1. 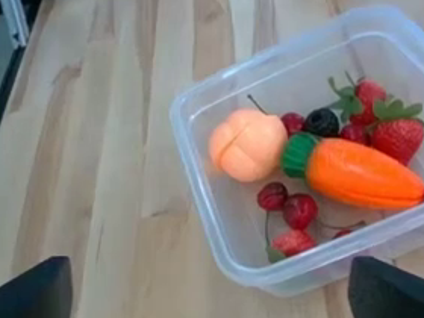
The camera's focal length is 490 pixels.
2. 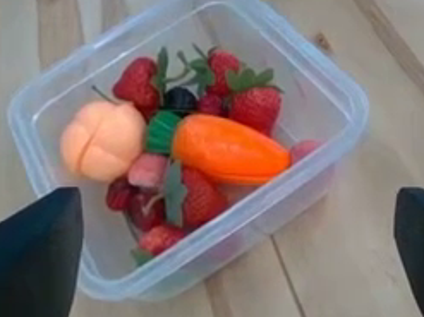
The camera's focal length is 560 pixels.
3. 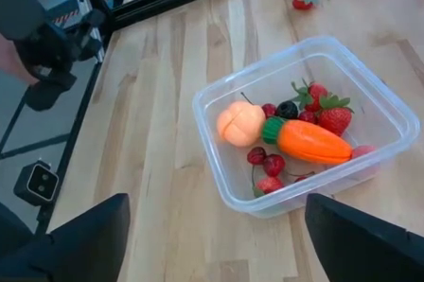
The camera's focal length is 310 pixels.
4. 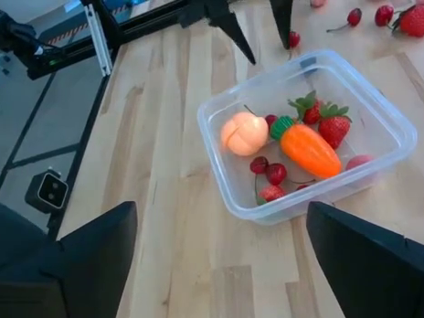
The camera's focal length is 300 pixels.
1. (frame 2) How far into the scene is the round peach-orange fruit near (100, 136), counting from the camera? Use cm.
34.2
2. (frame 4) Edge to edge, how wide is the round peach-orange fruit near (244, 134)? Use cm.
5.5
